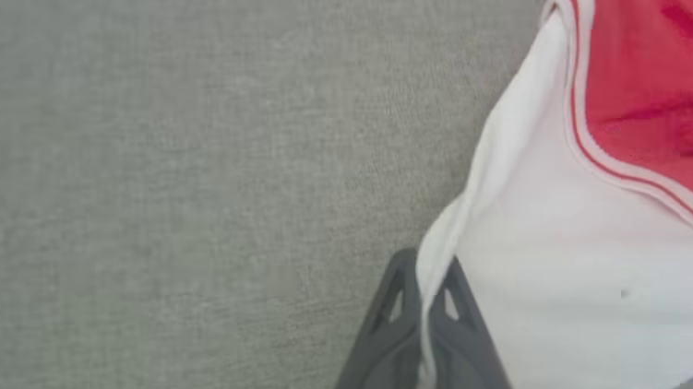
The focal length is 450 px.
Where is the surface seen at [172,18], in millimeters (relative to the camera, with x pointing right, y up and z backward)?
(-75, 77, -222)

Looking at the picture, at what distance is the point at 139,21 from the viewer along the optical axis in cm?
22.3

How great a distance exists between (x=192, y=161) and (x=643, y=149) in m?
0.176

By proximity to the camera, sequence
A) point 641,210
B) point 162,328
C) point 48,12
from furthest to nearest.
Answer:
point 48,12, point 162,328, point 641,210

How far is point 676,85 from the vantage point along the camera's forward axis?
0.146 meters

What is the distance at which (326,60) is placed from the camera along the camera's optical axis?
20.5 centimetres

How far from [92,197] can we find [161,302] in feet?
0.166

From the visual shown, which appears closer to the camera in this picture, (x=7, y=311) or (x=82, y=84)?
(x=7, y=311)

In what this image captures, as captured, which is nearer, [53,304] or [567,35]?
[567,35]

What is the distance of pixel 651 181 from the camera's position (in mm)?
149

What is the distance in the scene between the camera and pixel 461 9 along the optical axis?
0.211 metres

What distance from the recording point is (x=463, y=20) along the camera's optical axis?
0.209m

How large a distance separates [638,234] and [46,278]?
0.211m

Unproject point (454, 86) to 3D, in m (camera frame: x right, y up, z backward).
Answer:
(0.046, 0.047, -0.194)

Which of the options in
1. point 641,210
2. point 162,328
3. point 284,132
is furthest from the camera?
point 284,132

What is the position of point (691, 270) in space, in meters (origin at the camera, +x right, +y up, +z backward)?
(0.113, -0.025, -0.129)

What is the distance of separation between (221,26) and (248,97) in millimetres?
40

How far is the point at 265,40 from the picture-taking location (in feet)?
0.696

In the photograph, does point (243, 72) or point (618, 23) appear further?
point (243, 72)

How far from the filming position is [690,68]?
14.5cm

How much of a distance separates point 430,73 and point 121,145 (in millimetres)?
128

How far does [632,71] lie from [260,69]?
14.9cm

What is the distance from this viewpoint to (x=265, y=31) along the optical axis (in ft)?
0.703
